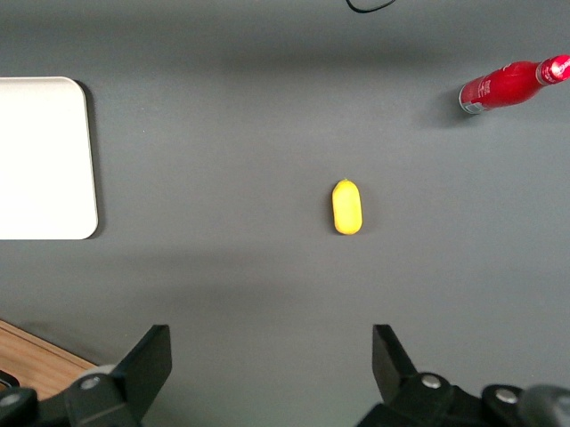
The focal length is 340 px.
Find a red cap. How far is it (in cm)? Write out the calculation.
Location: (555, 68)
Opposite edges: (554, 57), (554, 83)
Apparent size = 83 - 57 = 26 px
Actual size ~ 2.6 cm
Distance from the camera = focal length * actual size / apparent size = 340 * 2.6 / 26 = 34.0 cm
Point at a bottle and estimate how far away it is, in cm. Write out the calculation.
Location: (511, 84)
Opposite edges: (509, 64), (522, 102)
Apparent size = sqrt((522 - 509)**2 + (102 - 64)**2) = 40 px
Actual size ~ 5.0 cm
Distance from the camera = focal length * actual size / apparent size = 340 * 5.0 / 40 = 42.5 cm
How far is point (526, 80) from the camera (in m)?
0.397
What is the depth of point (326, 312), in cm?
60.0
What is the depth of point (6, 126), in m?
0.559
